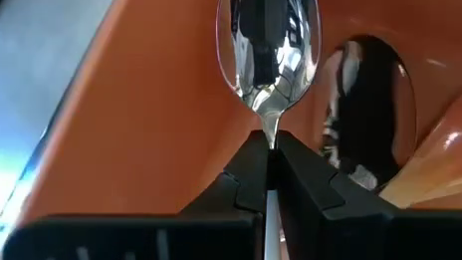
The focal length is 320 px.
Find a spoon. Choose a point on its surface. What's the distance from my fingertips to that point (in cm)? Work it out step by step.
Where the fingertips would meet: pixel (271, 148), depth: about 11.0 cm
Spoon: pixel (268, 35), depth: about 9.9 cm
Forward = object depth - fingertip depth = 9.9 - 11.0 = -1.1 cm
Right of the fingertips: about -0.2 cm
Down from the fingertips: about -3.6 cm
Total distance = sqrt(forward^2 + right^2 + down^2) = sqrt((-1.1)^2 + (-0.2)^2 + (-3.6)^2) = 3.8 cm
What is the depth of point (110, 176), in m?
0.108
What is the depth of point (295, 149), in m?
0.088
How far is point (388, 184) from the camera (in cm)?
11.2
